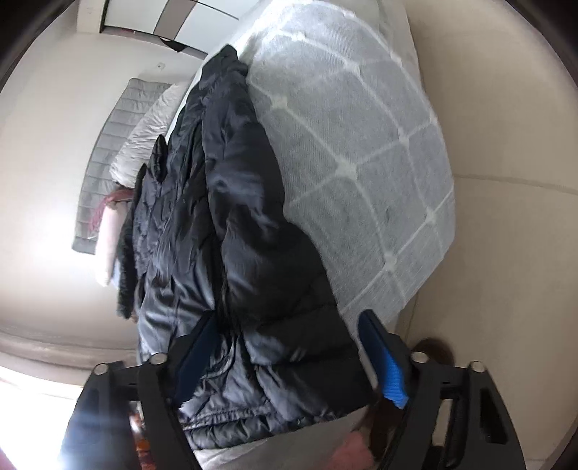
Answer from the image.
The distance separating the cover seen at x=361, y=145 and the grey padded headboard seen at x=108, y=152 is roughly 222 centimetres.
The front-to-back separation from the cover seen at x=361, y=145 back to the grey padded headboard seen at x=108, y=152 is 122 centimetres.
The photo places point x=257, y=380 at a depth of 11 centimetres.
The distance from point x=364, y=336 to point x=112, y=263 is 161 centimetres.
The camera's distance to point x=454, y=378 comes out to 6 centimetres.
